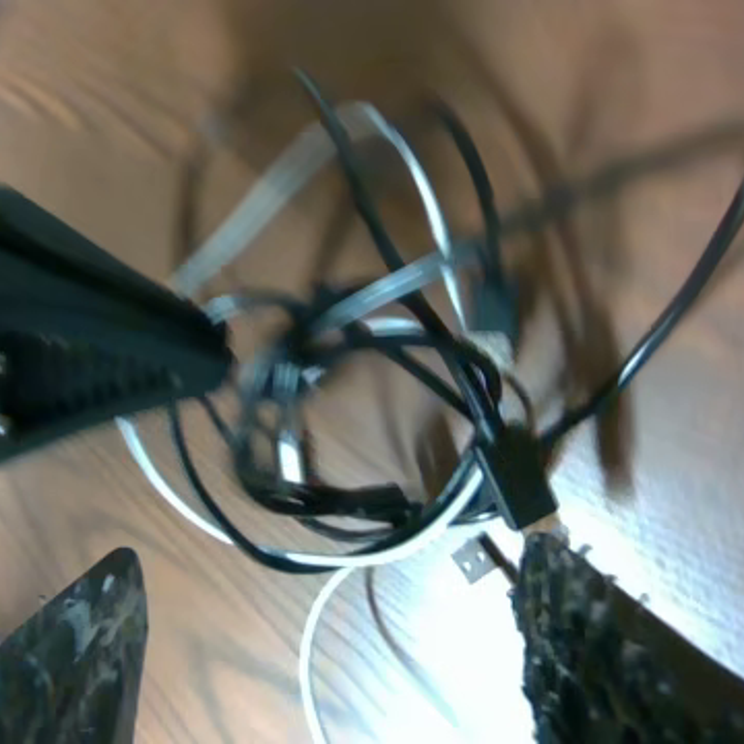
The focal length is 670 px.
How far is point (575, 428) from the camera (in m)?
0.209
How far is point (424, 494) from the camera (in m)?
0.244
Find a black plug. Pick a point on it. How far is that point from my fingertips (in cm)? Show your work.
Where the fingertips would meet: pixel (312, 615), depth: about 9.5 cm
Black plug: pixel (515, 484), depth: about 17.9 cm
Ahead = object depth - fingertip depth = 17.9 - 9.5 = 8.4 cm
Right of the fingertips: about 5.4 cm
Down from the fingertips: about -0.4 cm
Total distance = sqrt(ahead^2 + right^2 + down^2) = sqrt(8.4^2 + 5.4^2 + (-0.4)^2) = 10.0 cm
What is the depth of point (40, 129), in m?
0.408
